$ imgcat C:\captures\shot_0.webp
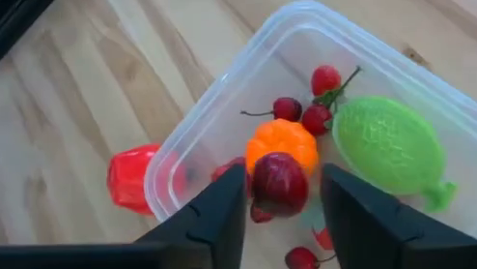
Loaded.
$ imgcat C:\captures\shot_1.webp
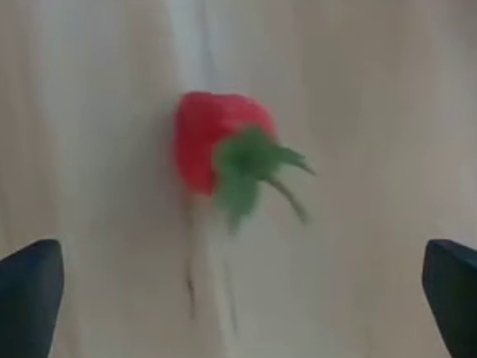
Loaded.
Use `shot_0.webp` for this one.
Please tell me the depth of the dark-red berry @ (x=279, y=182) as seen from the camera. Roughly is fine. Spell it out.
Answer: Eleven centimetres
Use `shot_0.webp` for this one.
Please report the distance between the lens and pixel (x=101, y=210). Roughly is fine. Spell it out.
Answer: Thirty-two centimetres
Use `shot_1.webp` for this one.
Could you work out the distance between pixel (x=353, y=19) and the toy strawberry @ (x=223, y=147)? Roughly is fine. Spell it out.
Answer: Eight centimetres
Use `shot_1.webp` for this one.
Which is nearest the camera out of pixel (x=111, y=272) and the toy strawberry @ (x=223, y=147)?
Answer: The toy strawberry @ (x=223, y=147)
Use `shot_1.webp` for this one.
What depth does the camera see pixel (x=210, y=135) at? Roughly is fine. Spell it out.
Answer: Fifteen centimetres
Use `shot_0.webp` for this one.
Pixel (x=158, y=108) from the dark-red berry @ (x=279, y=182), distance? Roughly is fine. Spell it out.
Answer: Twenty-three centimetres
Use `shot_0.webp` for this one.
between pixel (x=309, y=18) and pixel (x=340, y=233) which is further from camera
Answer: Pixel (x=309, y=18)
